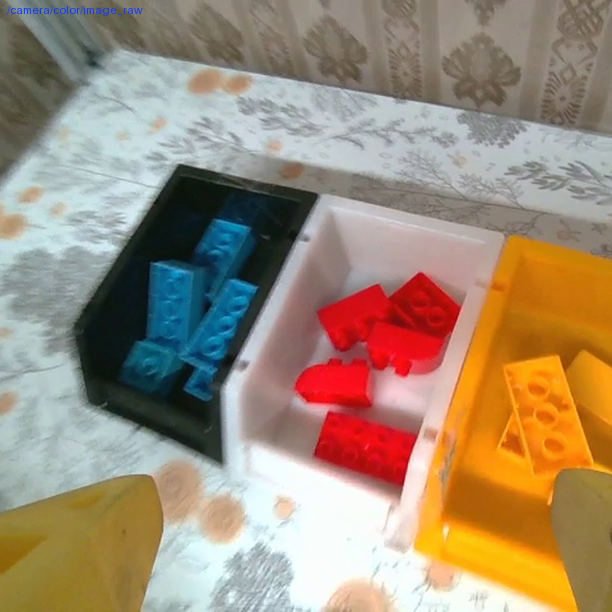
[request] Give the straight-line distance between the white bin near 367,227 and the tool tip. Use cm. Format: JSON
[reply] {"answer_cm": 24.6}
